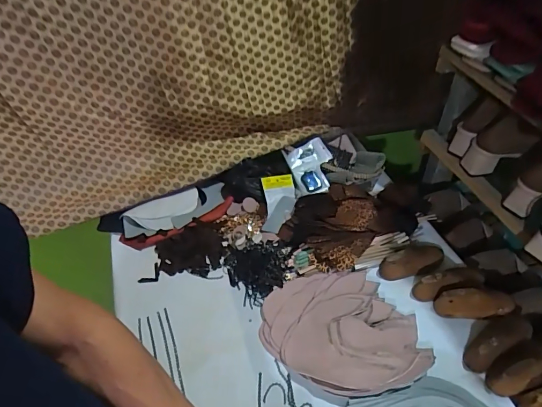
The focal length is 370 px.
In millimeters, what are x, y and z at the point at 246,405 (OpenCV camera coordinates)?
(-40, 323, 584)

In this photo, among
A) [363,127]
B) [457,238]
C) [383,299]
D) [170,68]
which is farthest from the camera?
[363,127]

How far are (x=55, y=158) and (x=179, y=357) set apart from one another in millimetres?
556

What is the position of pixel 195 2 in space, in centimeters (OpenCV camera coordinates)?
(-14.6, -38.8, 70.3)

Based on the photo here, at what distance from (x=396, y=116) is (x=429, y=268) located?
514 millimetres

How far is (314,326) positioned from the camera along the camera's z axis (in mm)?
643

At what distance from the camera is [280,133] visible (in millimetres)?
997

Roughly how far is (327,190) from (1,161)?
744 millimetres

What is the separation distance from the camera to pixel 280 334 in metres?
0.657

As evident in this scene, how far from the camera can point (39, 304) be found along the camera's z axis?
0.979ft

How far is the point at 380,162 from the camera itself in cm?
86.7

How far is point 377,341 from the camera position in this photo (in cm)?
62.1

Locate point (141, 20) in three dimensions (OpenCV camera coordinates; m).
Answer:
(-0.250, -0.351, 0.693)

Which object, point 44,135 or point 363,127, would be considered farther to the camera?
point 363,127

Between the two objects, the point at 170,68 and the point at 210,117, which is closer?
the point at 170,68

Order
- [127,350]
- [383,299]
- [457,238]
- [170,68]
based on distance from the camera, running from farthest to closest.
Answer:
[457,238] → [170,68] → [383,299] → [127,350]

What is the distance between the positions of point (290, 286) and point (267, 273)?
2.25 inches

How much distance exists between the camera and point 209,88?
83.7 centimetres

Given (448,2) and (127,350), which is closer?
(127,350)

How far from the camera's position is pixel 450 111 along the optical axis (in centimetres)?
89.2

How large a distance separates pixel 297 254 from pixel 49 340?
50.6cm

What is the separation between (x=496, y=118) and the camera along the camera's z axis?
28.47 inches

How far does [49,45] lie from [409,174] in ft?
3.658
